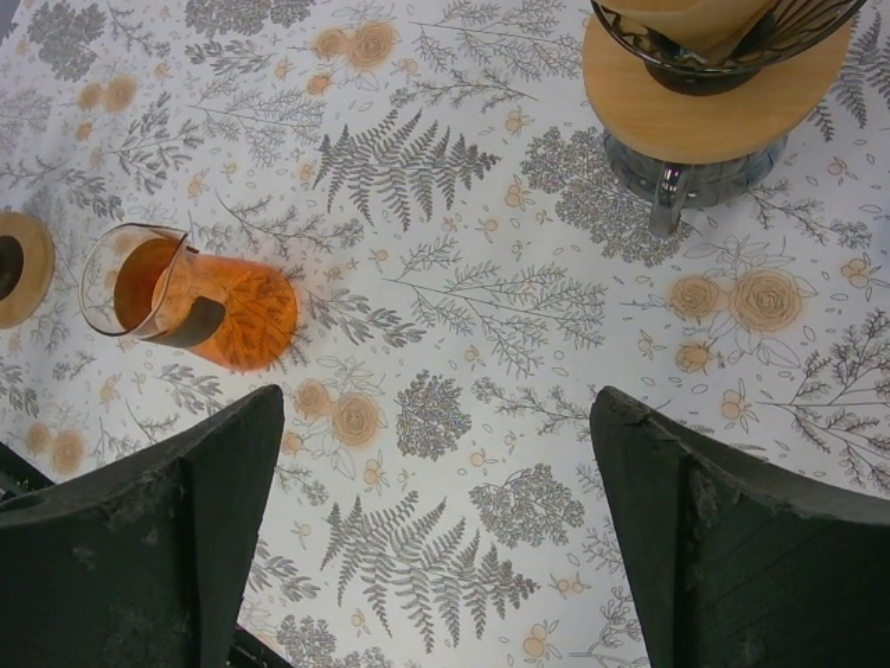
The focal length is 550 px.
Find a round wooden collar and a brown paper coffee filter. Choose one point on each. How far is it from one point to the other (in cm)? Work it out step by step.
Round wooden collar: pixel (25, 244), depth: about 53.2 cm
Brown paper coffee filter: pixel (705, 27), depth: about 21.4 cm
Difference across the image: about 51.7 cm
Depth difference = 53.2 - 21.4 = 31.8 cm
Distance = sqrt(difference across the image^2 + depth difference^2) = sqrt(51.7^2 + 31.8^2) = 60.7 cm
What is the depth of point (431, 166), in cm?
42.4
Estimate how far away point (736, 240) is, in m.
0.347
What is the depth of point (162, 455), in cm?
9.7
